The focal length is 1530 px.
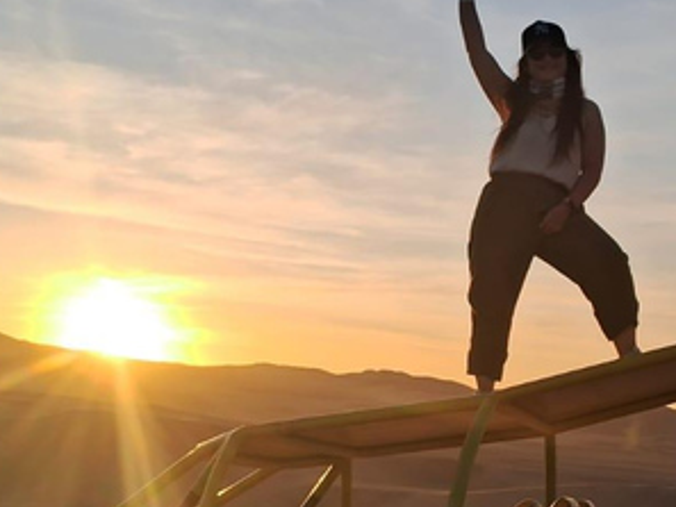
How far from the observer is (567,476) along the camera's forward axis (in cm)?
4123

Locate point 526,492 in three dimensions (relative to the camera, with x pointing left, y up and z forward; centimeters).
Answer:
(-449, -568, 3584)

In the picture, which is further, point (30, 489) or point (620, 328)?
point (30, 489)

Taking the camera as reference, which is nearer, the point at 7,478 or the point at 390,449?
the point at 390,449

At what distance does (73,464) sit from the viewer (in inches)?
1385

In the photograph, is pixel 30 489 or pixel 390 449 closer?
pixel 390 449

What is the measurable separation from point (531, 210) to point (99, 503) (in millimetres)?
25956

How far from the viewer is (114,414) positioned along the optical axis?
138 feet

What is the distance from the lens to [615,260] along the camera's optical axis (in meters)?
6.82

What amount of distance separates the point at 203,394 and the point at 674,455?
26.3m

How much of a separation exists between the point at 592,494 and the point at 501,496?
83.3 inches

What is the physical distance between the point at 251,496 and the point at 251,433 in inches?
1106

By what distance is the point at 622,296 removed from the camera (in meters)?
6.79

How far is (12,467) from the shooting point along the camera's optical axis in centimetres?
3442

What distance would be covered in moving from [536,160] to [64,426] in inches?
1322

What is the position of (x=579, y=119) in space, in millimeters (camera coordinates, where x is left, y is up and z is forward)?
(-1072, 595, 6751)

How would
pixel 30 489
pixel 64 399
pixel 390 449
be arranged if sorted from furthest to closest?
pixel 64 399 → pixel 30 489 → pixel 390 449

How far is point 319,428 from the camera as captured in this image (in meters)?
5.46

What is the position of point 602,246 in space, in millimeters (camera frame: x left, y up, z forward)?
(-1189, 31, 6821)

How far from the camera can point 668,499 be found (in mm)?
30622

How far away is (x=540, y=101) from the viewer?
6.84m

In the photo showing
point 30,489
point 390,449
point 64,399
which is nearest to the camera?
point 390,449

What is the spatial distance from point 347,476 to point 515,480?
3614 centimetres
